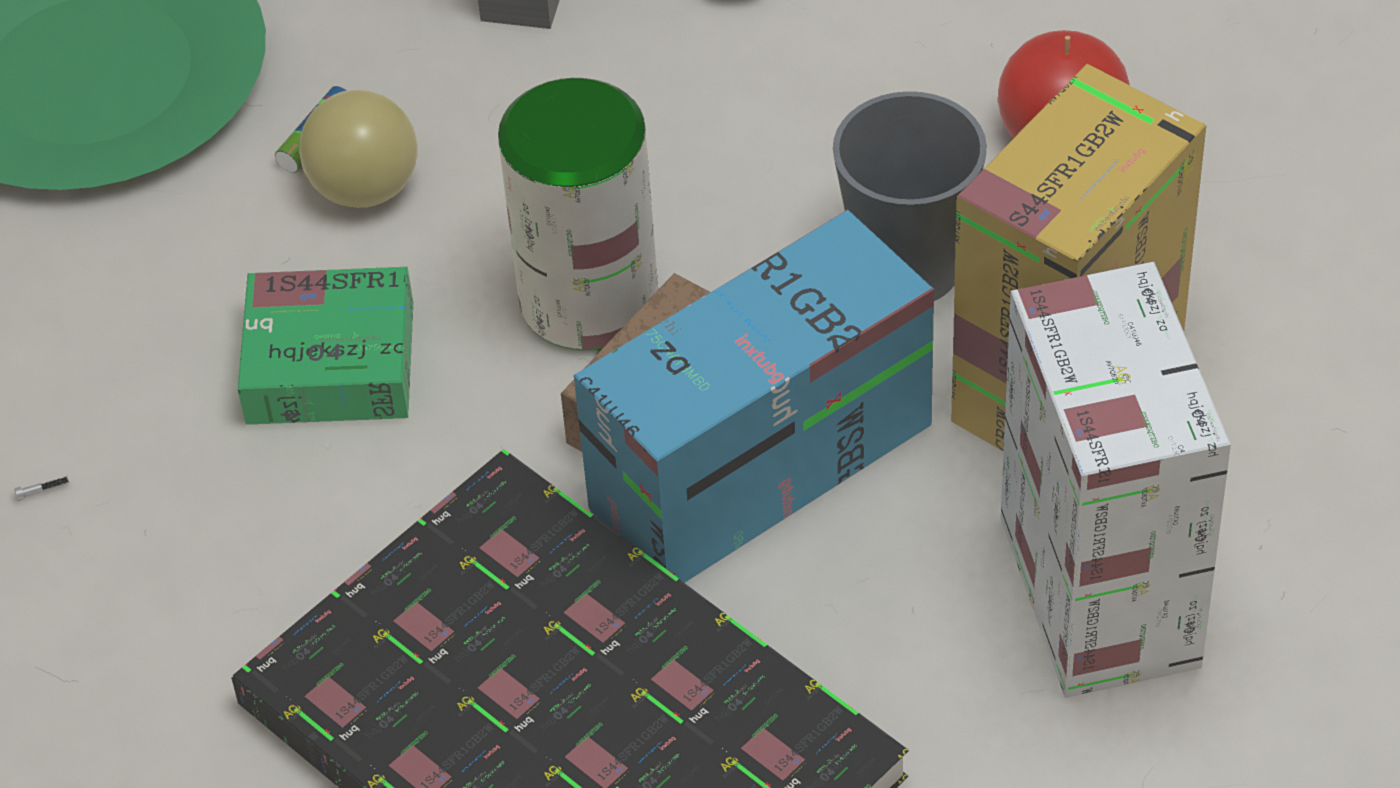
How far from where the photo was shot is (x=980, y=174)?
144.0 centimetres

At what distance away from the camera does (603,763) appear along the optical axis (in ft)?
4.663

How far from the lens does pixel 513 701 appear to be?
1.443 m

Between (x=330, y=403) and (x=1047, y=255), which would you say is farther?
(x=330, y=403)

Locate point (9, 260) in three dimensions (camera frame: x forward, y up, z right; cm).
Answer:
(164.0, 6.4, -33.3)

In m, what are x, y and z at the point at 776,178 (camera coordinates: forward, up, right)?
(1.653, 0.105, 0.037)

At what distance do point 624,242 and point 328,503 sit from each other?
0.587 feet

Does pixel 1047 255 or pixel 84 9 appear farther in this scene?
pixel 84 9

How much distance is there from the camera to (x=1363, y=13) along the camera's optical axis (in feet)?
5.598

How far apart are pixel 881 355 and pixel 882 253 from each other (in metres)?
0.045

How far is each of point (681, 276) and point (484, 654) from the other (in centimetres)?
24.5

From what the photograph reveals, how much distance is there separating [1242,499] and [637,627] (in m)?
0.280

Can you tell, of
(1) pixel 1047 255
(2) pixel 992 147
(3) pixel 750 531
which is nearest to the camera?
(1) pixel 1047 255

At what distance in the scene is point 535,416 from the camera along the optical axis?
1566 millimetres

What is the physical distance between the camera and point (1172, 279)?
1513mm

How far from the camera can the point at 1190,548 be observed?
139.1cm

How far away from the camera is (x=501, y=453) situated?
5.009ft
